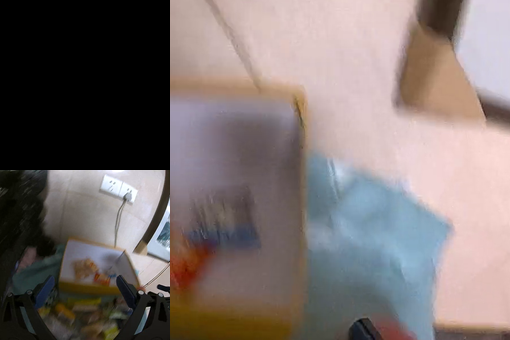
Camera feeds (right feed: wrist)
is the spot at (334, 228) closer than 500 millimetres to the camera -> yes
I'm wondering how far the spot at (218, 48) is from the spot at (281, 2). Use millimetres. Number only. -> 85
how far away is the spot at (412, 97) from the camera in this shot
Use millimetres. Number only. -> 350
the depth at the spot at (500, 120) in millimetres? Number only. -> 361
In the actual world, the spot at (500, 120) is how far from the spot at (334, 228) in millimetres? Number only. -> 225
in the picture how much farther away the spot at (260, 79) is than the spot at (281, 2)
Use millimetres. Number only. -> 60
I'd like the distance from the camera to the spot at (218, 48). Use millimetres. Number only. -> 339
